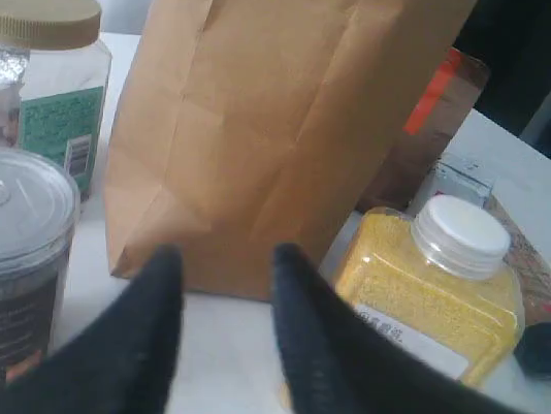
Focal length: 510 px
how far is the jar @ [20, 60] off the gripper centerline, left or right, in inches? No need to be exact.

I'd say 5 in left.

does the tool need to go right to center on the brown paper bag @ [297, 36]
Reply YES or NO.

YES

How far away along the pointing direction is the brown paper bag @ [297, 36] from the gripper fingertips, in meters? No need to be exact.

0.17 m ahead.

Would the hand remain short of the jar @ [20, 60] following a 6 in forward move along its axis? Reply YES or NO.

YES

